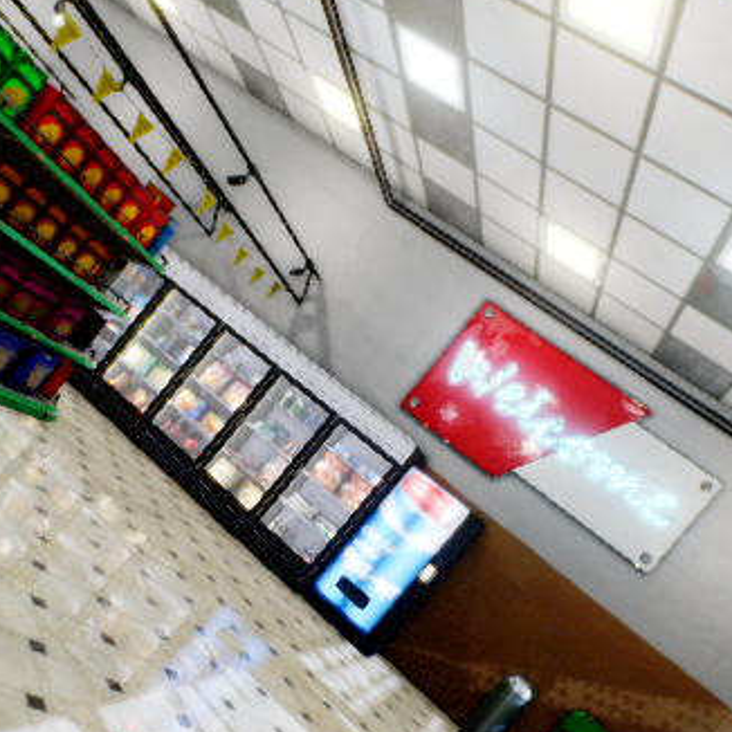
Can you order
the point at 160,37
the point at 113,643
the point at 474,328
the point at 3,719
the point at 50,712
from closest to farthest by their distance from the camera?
the point at 3,719 → the point at 50,712 → the point at 113,643 → the point at 474,328 → the point at 160,37

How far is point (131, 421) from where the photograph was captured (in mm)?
9397

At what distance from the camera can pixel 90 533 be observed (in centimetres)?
505

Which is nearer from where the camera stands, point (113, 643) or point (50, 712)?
point (50, 712)

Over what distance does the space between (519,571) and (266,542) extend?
3146 mm

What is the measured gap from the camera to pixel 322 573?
8.68 meters

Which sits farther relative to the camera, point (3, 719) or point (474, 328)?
point (474, 328)

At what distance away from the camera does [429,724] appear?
7.33 meters

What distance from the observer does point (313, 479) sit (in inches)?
341

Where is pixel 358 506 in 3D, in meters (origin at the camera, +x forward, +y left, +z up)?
(8.66, 0.11, -1.76)

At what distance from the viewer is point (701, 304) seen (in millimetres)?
7404

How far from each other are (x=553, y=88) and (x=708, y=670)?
20.9ft

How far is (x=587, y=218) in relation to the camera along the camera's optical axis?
7626mm

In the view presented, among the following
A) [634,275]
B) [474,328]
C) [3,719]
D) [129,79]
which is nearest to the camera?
[3,719]

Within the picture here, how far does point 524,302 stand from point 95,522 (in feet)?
21.0

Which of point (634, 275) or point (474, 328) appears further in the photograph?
point (474, 328)

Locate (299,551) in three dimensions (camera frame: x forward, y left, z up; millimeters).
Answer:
(9048, 874, -2435)

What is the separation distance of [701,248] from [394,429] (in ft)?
12.1

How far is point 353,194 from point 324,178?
0.53 m

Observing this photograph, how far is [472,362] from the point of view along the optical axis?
9.60 meters

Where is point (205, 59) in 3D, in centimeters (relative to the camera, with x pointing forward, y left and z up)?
(1185, 253, 463)

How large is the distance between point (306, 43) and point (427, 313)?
352 cm

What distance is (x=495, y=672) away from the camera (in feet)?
27.5
